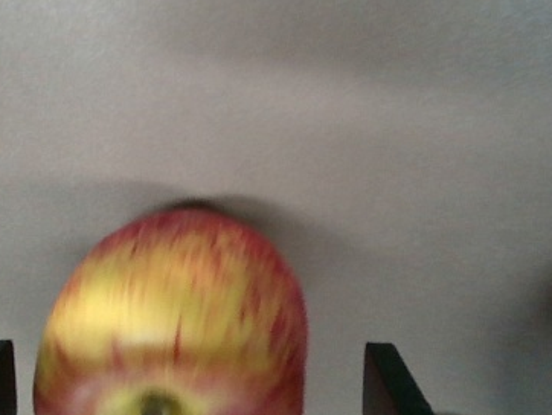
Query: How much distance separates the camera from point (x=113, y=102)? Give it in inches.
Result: 6.7 in
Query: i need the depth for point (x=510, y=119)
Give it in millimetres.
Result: 172 mm
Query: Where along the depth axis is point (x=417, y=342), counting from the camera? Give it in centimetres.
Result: 20.0 cm
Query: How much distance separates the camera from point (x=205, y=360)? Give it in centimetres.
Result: 13.2 cm
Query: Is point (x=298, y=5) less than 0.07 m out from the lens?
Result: no
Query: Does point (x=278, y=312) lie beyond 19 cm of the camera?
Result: no
